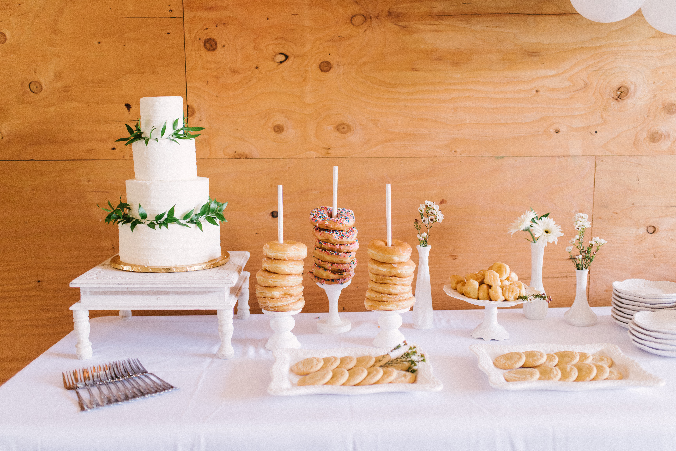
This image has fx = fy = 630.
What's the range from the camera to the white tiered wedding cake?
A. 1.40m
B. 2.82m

A

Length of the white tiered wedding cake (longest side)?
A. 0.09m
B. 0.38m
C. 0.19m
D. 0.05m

B

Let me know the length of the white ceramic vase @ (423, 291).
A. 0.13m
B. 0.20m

B

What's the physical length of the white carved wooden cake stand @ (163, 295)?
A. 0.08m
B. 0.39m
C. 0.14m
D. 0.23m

B

